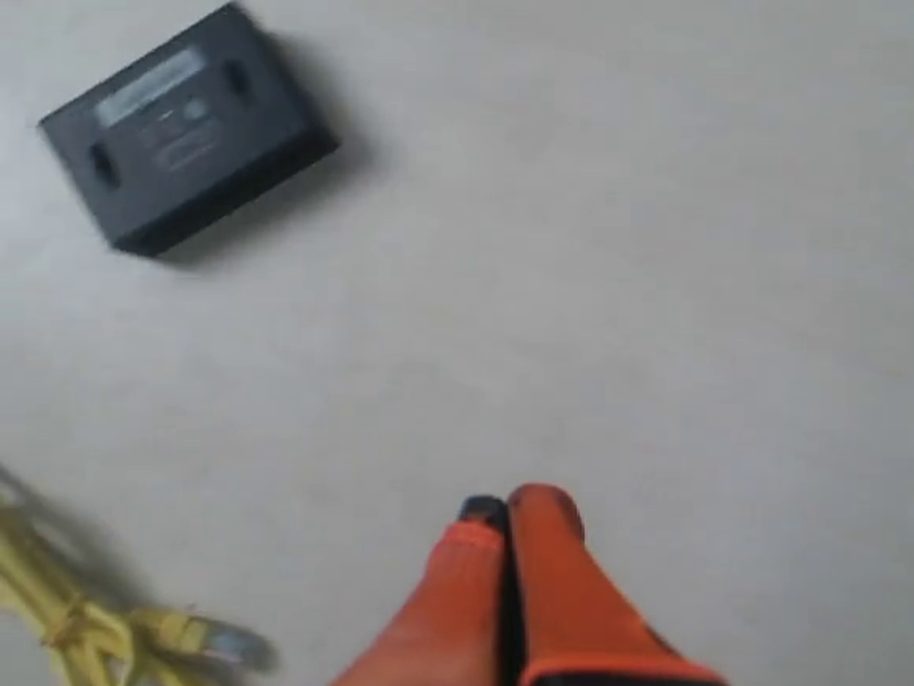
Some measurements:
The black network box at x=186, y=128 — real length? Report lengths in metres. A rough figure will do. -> 0.08 m
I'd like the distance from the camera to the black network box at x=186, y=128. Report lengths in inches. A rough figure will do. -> 10 in
